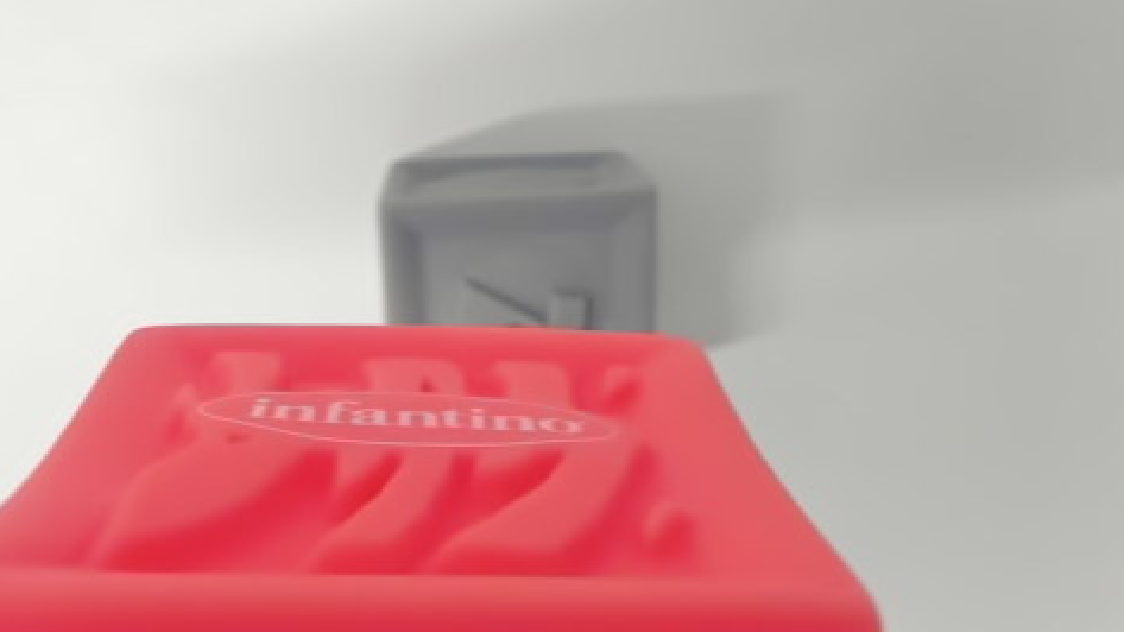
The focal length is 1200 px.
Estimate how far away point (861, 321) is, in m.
0.294
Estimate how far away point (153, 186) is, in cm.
28.5
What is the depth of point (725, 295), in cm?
29.3
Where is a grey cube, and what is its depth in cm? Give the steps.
Location: (495, 241)
Edge pixels: (383, 241), (654, 241)
Span in the image = 654 − 383 = 271 px
True span ≈ 5.3 cm
Depth = focal length × true span / span in the image = 1200 × 5.3 / 271 = 23.5 cm
